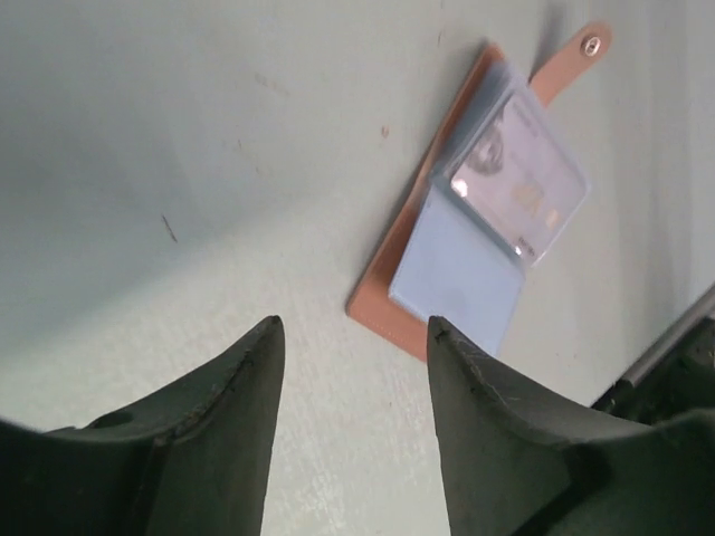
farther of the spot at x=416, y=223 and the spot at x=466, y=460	the spot at x=416, y=223
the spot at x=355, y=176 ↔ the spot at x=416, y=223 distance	4 cm
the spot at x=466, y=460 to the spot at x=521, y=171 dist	19 cm
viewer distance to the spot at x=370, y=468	25 cm
